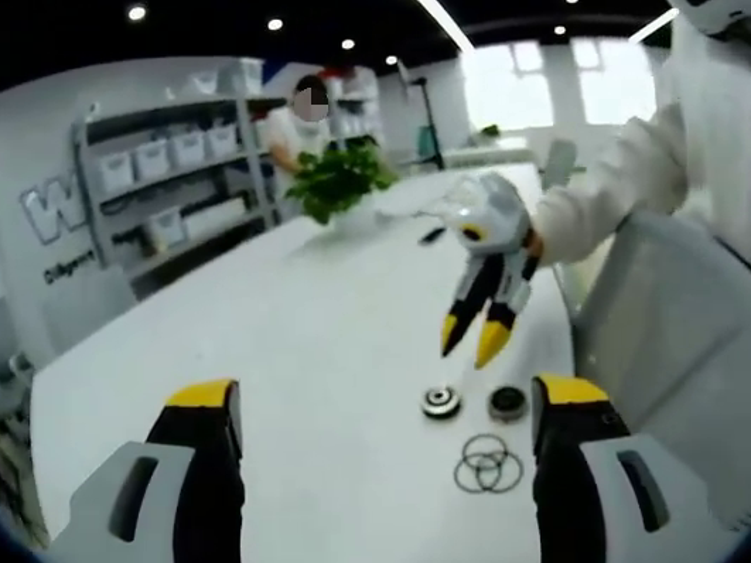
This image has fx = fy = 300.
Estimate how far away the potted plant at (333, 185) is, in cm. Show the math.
Real span ≈ 33.7 cm
Edge pixels: (287, 192), (395, 176)
Span in the image = √((395 − 287)² + (192 − 176)²) = 109 px
Distance = focal length × real span / span in the image = 300 × 33.7 / 109 = 92.8 cm
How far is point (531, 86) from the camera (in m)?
4.155
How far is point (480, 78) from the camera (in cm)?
453.4
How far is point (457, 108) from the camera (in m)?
4.876
